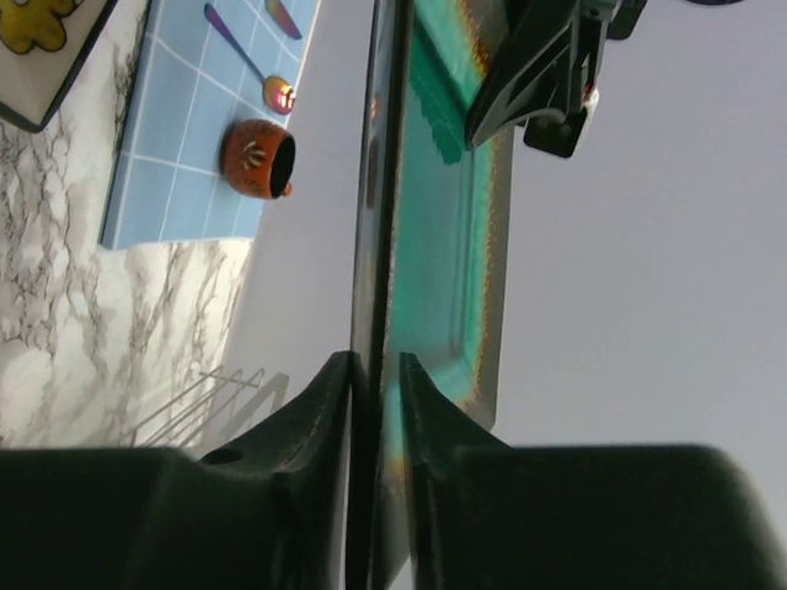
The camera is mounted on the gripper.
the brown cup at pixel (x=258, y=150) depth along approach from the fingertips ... 34.3 cm
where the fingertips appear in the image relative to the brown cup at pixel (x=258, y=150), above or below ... below
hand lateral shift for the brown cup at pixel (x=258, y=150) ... left by 12.9 cm
